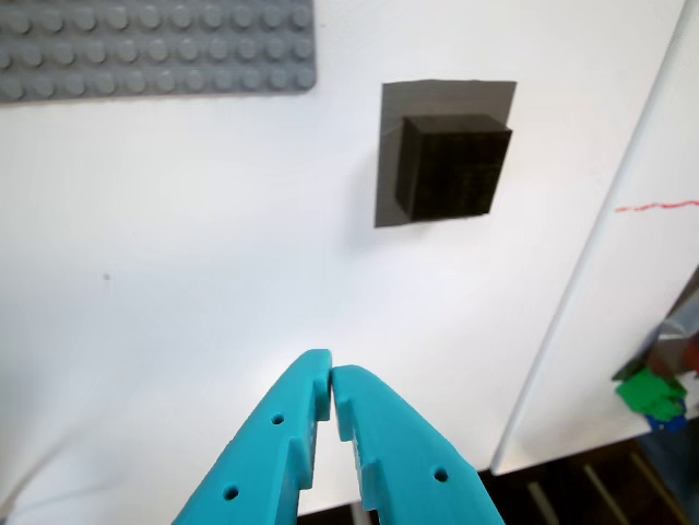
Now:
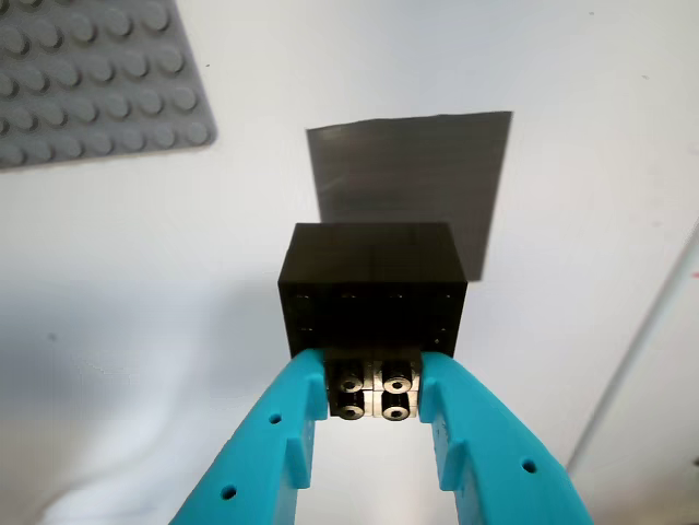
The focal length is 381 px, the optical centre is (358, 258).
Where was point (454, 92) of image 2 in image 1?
[485, 64]
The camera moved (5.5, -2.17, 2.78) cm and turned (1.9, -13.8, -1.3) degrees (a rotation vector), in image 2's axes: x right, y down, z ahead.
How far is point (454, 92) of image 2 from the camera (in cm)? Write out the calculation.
Same point in image 1: (485, 64)
Lens distortion: small
Corrected for the turn = (485, 64) rotated by (-1.9, 13.8, 1.3) degrees = (600, 62)
Disparity in x = 600 - 454 = 146 px
Pixels from centre = 600 - 358 = 242 px
Depth = (focal length * move right - pixels from centre * move ahead) / disparity = (381 * 5.5 - 242 * 2.78) / 146 = (2095.5 - 672.76) / 146 = 1422.74 / 146 = 9.7 cm
